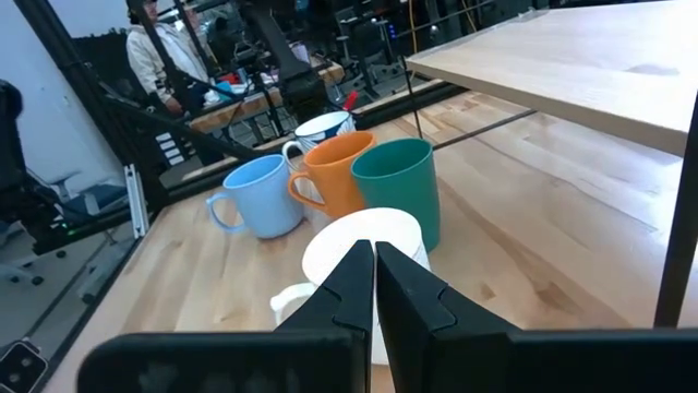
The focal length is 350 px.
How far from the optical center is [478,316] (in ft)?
0.213

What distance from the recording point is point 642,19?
0.301 m

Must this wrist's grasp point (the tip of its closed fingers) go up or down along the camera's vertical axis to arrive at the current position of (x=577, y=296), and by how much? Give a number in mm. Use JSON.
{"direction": "down", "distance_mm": 57}

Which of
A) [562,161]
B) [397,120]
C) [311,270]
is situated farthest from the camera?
[397,120]

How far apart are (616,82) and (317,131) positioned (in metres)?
0.337

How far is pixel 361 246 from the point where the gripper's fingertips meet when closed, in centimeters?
1.1

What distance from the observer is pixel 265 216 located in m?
0.458

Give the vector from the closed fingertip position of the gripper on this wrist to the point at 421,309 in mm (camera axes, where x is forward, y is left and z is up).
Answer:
(-42, -3, -3)

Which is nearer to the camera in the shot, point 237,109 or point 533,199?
point 533,199

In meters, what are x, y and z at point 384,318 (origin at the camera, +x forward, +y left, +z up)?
(0.093, -0.010, -0.032)

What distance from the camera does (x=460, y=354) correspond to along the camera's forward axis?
52 millimetres

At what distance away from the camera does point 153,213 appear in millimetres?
734

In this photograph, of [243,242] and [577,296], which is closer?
[577,296]

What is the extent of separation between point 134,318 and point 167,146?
60.83 inches

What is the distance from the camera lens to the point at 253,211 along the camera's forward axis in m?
0.455

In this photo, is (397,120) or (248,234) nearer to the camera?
(248,234)

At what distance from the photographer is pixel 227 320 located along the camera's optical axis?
0.371 metres

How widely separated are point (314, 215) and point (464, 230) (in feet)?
0.696

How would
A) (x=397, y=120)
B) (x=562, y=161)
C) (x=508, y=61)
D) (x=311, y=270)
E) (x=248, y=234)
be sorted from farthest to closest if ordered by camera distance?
(x=397, y=120), (x=248, y=234), (x=562, y=161), (x=508, y=61), (x=311, y=270)

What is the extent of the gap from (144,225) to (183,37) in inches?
84.20

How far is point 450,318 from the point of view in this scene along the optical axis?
6.4 cm

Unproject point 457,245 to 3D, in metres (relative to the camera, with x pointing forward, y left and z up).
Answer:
(0.358, -0.110, -0.049)

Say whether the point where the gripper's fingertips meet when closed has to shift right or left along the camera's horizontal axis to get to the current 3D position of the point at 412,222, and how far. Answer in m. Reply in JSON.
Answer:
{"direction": "right", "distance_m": 0.036}

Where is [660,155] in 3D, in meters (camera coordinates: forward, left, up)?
(0.375, -0.333, 0.043)

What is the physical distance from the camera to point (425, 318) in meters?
0.065

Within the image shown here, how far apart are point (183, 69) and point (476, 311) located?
8.194ft

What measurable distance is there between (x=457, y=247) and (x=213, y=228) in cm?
39.6
